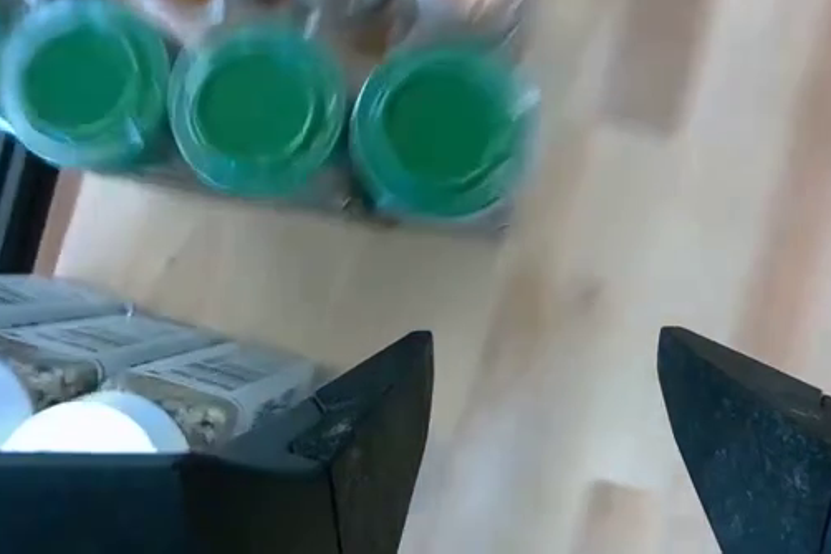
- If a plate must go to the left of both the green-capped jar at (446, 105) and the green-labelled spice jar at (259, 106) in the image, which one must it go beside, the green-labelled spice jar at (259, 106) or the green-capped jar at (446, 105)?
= the green-labelled spice jar
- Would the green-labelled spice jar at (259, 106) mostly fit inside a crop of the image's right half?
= no
